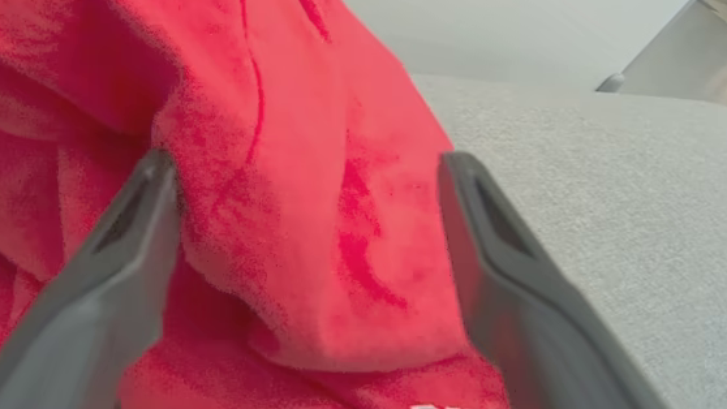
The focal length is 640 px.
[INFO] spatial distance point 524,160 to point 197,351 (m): 0.32
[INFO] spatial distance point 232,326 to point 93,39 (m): 0.06
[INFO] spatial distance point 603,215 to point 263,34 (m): 0.34
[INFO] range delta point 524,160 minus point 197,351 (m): 0.29
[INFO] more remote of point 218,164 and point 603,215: point 603,215
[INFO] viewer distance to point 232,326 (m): 0.13
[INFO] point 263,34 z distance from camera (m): 0.11
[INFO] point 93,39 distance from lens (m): 0.10
